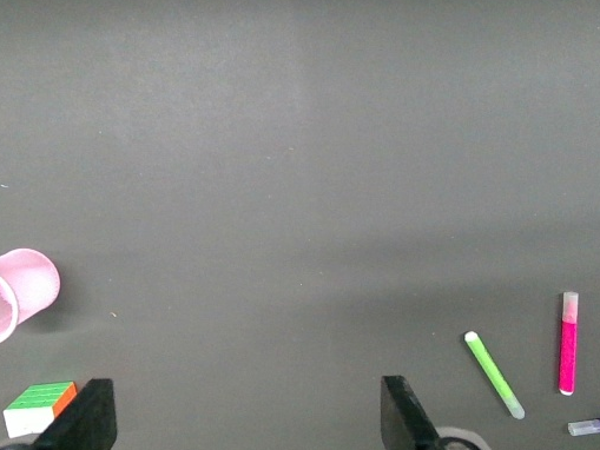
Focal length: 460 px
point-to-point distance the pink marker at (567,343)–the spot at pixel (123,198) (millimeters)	567
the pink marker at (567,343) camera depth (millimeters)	567
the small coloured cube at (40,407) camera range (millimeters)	527
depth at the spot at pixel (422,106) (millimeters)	522
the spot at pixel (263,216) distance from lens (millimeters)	542
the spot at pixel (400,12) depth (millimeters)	503
